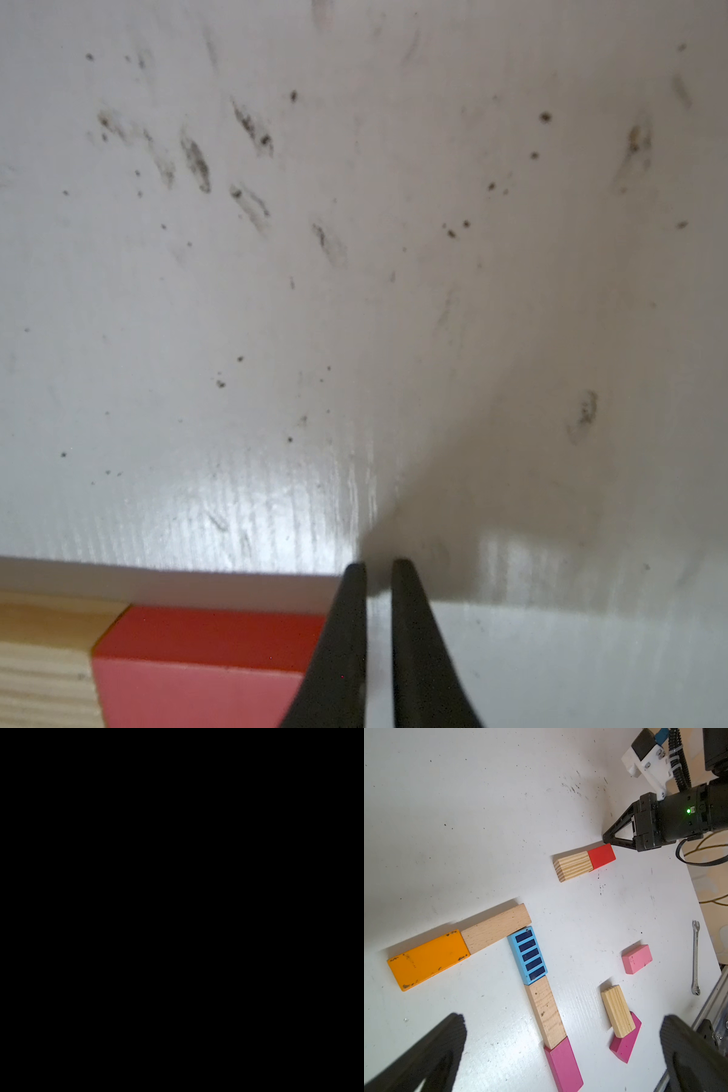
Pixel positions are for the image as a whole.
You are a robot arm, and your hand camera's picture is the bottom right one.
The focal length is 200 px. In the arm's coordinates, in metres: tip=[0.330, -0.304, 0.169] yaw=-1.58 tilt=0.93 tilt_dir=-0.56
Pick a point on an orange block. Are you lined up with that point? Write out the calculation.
Orange block: at (428, 959)
Spot straight below the gripper: (482, 996)
Offset right in the image ≈ -0.053 m
Offset up in the image ≈ 0.033 m
Image right, in the arm's axes = (cos(yaw), sin(yaw)) = (cos(-1.58), sin(-1.58)) = (-0.009, -1.000)
Image up, in the arm's axes = (-sin(yaw), cos(yaw)) = (1.000, -0.009)
Move = offset right × image right + offset up × image up = -0.053 × (-0.009, -1.000) + 0.033 × (1.000, -0.009) = (0.033, 0.053) m
Goal = tip + move = (0.330, -0.304) + (0.033, 0.053) = (0.363, -0.251) m
Distance to move = √(0.033² + 0.053²) = 0.062 m
Lined up (within 0.02 m)? 0.062 ≥ 0.02, so no
